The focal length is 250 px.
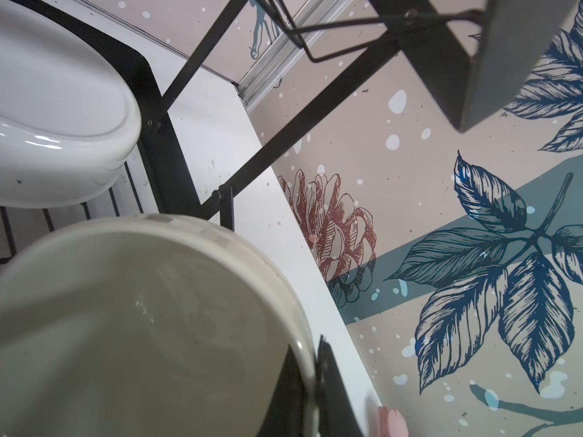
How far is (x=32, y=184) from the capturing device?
14.2 centimetres

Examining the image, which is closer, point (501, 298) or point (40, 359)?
point (40, 359)

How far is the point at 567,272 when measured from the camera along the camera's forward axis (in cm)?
29.4

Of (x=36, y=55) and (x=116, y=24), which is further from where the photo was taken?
(x=116, y=24)

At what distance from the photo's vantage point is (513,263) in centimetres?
32.5

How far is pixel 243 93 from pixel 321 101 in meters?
0.473

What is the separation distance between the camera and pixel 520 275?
0.322m

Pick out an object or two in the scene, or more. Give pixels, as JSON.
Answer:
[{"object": "cream round ceramic bowl", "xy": [132, 329]}]

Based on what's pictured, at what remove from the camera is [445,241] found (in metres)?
0.370

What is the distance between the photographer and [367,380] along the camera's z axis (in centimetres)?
37.1

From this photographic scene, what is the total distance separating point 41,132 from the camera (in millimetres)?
131

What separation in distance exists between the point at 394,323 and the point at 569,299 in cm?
23.7

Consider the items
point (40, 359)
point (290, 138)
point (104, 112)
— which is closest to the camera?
point (40, 359)

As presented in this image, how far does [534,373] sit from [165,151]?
1.735ft

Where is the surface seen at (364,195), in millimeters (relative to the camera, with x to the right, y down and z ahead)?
(135, -39, 437)

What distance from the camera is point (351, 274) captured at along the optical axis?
465 mm

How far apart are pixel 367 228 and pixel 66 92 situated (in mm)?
403

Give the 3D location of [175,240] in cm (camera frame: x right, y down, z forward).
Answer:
(-3.3, 0.6, 7.4)
